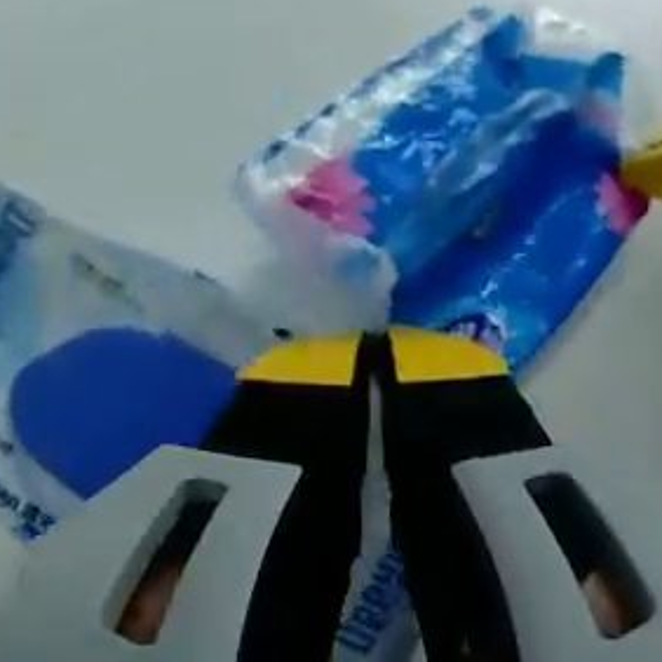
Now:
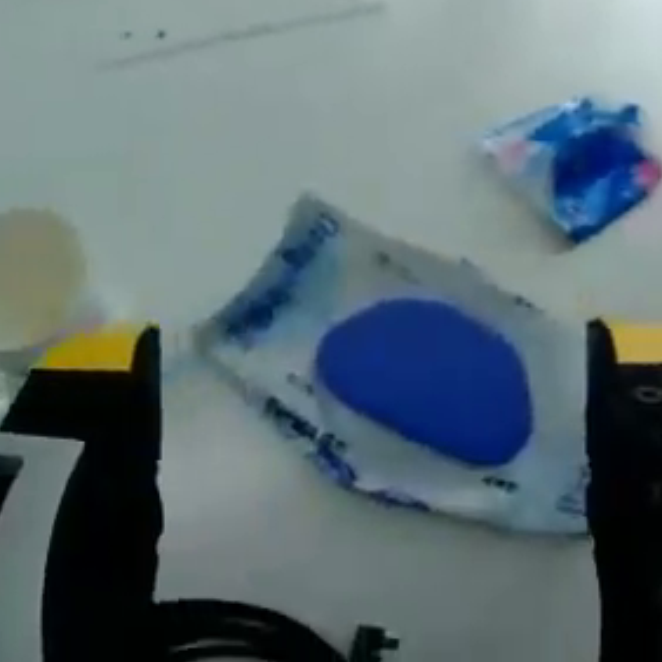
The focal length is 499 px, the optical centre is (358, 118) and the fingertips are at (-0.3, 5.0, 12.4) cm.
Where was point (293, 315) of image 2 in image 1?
out of view
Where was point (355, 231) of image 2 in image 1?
[56, 230]
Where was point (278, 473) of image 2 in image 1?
out of view
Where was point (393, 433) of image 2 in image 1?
[90, 504]
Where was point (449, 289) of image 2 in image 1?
[177, 314]
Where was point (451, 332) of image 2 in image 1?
[177, 372]
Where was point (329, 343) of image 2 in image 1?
[20, 388]
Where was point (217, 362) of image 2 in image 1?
out of view
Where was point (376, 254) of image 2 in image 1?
[82, 264]
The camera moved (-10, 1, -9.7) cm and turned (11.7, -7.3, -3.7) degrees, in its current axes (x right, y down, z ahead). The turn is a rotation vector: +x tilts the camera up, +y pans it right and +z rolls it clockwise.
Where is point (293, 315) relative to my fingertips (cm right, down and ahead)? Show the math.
Match in image 1: out of view, so can't triangulate
Depth ~ 23.2 cm
Right of the camera ~ -3.2 cm
Down from the camera ~ 9.7 cm
Offset = (right, down, depth) - fingertips = (-3.2, 9.7, 23.2) - (-0.3, 5.0, 12.4) = (-2.9, 4.7, 10.8) cm
If I closed now, would that point be between the fingertips? no
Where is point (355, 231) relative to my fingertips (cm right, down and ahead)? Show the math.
Match in image 1: (56, 230)
Lens distortion: too large to triangulate
Depth ~ 26.5 cm
Right of the camera = (x - centre x) * depth / focal length = (355 - 358) * 26.5 / 499 = -0.2 cm
Down from the camera = (y - centre y) * depth / focal length = (231 - 118) * 26.5 / 499 = 6.0 cm
Offset = (right, down, depth) - fingertips = (-0.2, 6.0, 26.5) - (-0.3, 5.0, 12.4) = (0.1, 1.0, 14.1) cm
If I closed now, would that point be between the fingertips? no
